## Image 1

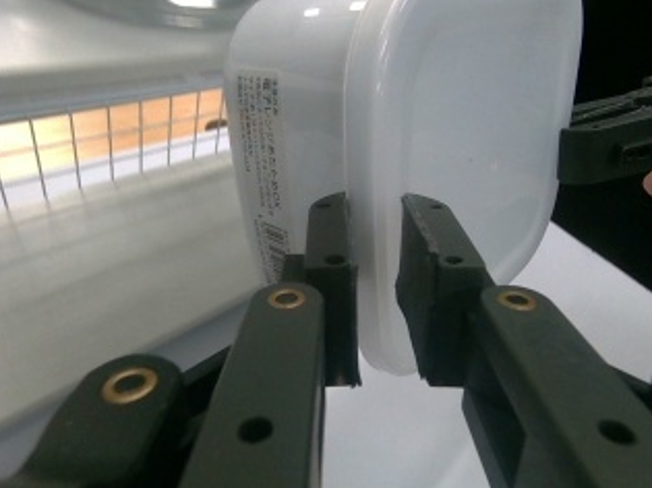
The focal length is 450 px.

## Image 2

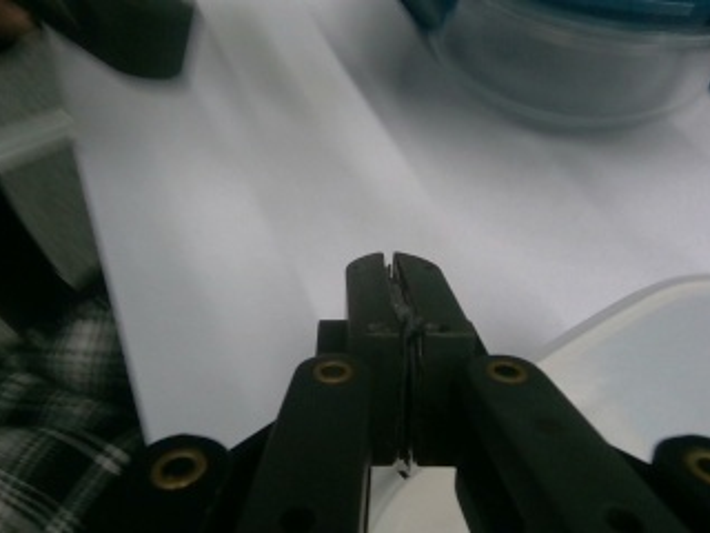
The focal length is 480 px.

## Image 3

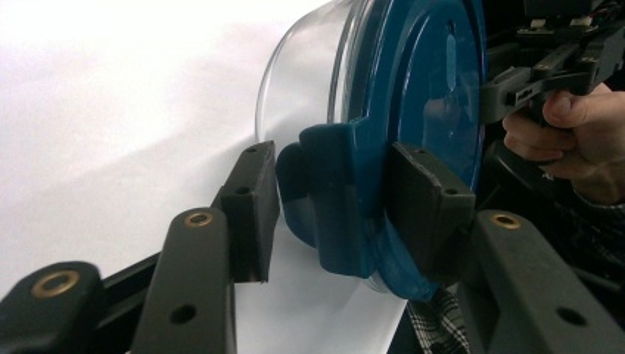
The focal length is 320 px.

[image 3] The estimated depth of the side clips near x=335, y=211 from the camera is 10.3 cm.
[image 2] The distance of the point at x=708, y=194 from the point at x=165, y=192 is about 20.7 cm.
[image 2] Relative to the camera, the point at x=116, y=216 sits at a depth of 18.6 cm.
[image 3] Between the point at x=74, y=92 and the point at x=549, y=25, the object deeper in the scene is the point at x=549, y=25.
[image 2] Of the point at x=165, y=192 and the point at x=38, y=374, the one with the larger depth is the point at x=38, y=374.
